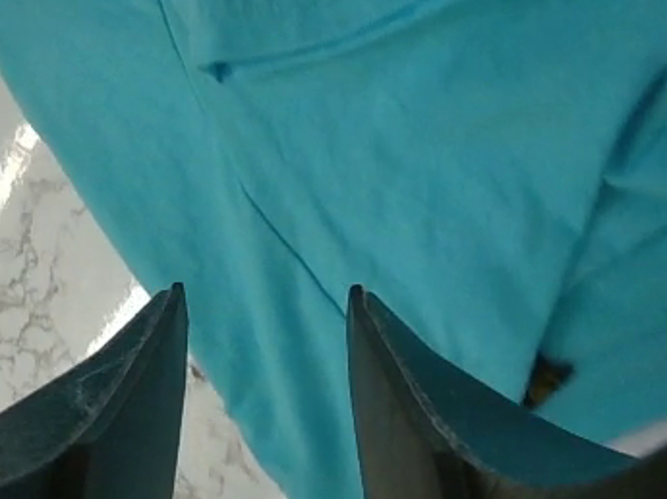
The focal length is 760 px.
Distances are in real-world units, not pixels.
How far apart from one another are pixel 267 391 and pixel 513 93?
0.416ft

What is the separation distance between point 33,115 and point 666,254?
0.725 ft

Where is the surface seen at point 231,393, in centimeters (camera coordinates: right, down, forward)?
(-3.6, 4.9, 26.2)

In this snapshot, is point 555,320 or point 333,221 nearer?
point 555,320

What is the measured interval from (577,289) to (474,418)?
126mm

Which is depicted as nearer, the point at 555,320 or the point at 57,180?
the point at 555,320

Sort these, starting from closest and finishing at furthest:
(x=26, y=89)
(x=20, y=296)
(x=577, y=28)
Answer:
1. (x=577, y=28)
2. (x=26, y=89)
3. (x=20, y=296)

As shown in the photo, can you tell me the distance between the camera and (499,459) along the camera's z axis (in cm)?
7.4

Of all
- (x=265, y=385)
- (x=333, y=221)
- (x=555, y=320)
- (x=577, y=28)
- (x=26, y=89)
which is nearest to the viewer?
(x=577, y=28)

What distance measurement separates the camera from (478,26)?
0.197 m

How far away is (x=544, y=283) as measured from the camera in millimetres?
207

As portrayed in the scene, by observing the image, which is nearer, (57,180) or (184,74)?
(184,74)

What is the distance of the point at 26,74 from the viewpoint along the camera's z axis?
11.20 inches

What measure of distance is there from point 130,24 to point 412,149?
0.111m

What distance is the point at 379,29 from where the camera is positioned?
20.8 cm

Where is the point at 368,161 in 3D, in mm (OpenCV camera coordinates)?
(10, -26, 221)

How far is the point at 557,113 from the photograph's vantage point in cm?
19.3

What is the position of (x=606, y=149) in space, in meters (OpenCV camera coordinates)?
(0.067, -0.025, 0.190)

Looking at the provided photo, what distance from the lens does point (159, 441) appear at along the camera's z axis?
0.111 meters

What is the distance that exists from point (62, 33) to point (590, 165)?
0.191 m

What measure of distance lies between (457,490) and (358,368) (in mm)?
67

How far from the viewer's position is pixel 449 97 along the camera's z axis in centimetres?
20.6

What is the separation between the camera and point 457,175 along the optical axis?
210 mm
